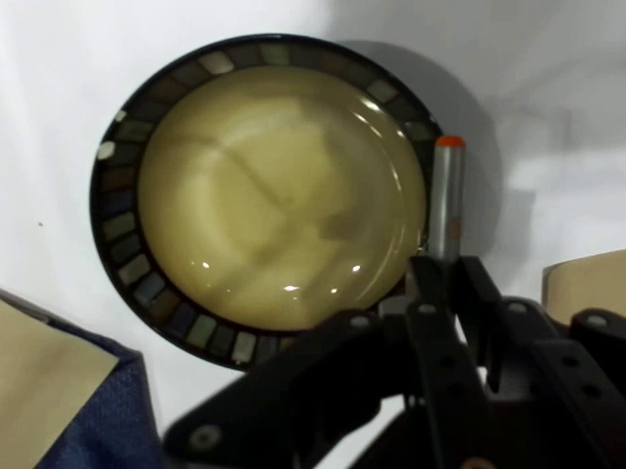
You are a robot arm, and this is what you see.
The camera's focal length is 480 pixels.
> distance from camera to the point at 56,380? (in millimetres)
361 millimetres
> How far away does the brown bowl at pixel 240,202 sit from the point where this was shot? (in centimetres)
30.8 centimetres
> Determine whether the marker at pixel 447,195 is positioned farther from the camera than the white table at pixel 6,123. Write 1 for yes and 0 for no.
0
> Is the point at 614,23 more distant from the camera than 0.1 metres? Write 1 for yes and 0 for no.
1
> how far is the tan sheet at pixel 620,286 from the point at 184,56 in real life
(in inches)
13.3 inches
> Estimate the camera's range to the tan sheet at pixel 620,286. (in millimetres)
344 millimetres
